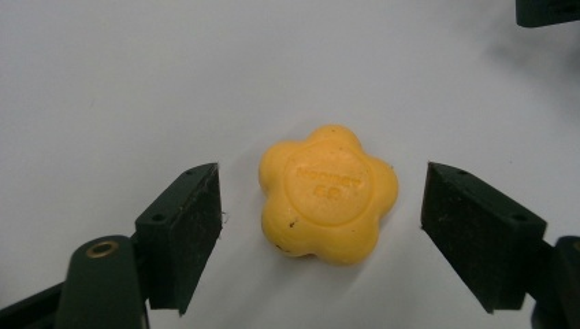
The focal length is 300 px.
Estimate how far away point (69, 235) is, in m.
0.150
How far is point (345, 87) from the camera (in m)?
0.190
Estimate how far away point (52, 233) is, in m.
0.150
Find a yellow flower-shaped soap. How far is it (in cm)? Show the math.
Location: (328, 185)
Endpoints: (260, 181), (393, 204)
Apparent span = sqrt((393 - 260)**2 + (204 - 181)**2) = 135 px
Physical span ~ 6.0 cm
Depth = focal length * physical span / apparent span = 300 * 6.0 / 135 = 13.3 cm
